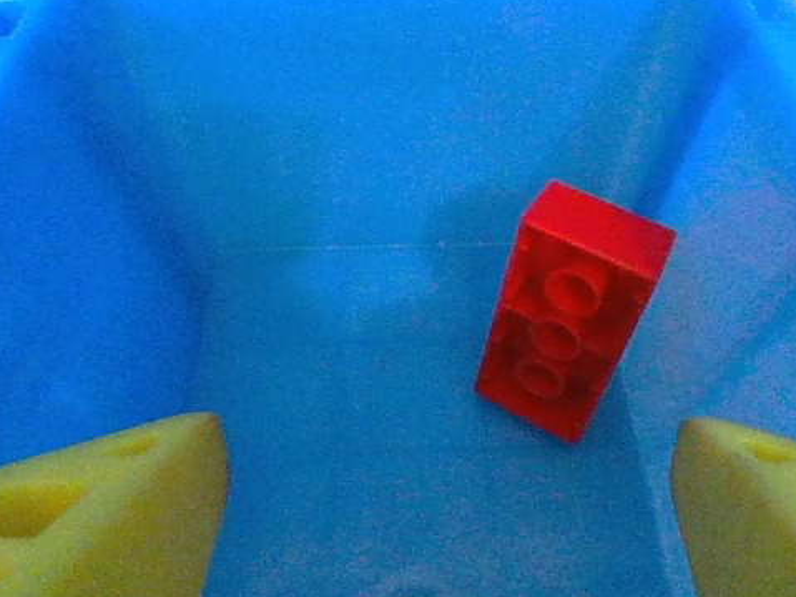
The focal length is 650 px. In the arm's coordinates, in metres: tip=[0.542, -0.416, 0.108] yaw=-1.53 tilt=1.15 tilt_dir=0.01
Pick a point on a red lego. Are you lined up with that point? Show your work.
Red lego: at (589, 258)
Going straight down, the gripper lands at: (430, 567)
Gap right in the picture ≈ 0.029 m
Gap up in the picture ≈ 0.043 m
Picture right, in the arm's axes = (cos(yaw), sin(yaw)) = (cos(-1.53), sin(-1.53)) = (0.041, -0.999)
Picture up, in the arm's axes = (-sin(yaw), cos(yaw)) = (0.999, 0.041)
Move = gap right × picture right + gap up × picture up = 0.029 × (0.041, -0.999) + 0.043 × (0.999, 0.041) = (0.044, -0.027) m
Goal = tip + move = (0.542, -0.416) + (0.044, -0.027) = (0.586, -0.443) m
Length of the move = √(0.044² + (-0.027)²) = 0.052 m
Lined up (within 0.02 m)? 0.052 ≥ 0.02, so no
